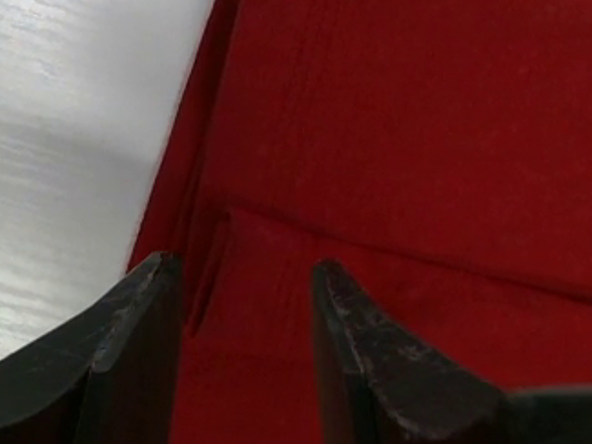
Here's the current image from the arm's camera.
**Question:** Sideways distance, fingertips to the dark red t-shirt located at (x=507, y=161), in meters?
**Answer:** right 0.070 meters

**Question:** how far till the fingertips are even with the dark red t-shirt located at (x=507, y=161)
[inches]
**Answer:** ~1.9 inches

